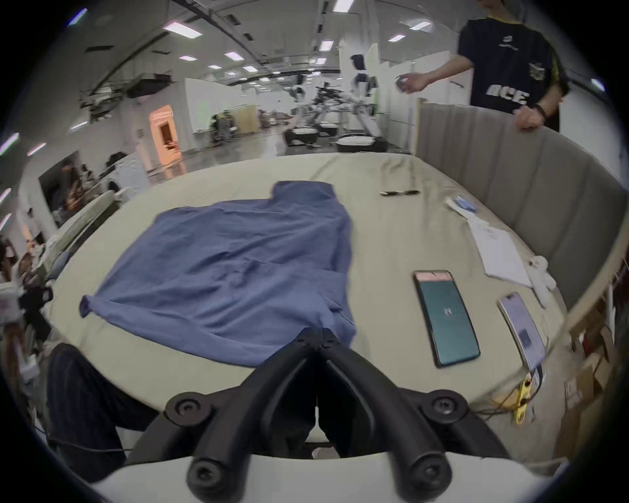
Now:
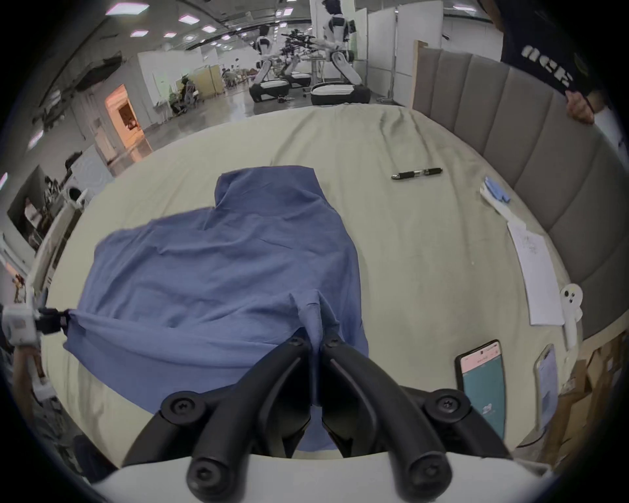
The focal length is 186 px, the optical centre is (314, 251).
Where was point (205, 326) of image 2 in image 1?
[262, 242]
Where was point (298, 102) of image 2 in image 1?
[325, 149]
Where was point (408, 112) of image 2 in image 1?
[409, 158]
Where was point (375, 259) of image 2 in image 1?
[363, 226]
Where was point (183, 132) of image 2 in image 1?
[218, 162]
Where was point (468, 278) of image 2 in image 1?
[425, 240]
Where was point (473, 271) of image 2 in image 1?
[430, 238]
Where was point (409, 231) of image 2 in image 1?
[386, 217]
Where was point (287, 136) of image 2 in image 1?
[317, 170]
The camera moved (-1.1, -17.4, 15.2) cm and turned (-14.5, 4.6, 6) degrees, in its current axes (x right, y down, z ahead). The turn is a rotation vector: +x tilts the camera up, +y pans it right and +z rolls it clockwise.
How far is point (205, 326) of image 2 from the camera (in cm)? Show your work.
Same point in image 1: (262, 242)
Lens distortion: too large to triangulate
Estimated depth ≈ 17.2 cm
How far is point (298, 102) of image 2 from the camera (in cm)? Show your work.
Same point in image 1: (325, 149)
Lens distortion: too large to triangulate
Estimated depth ≈ 230.9 cm
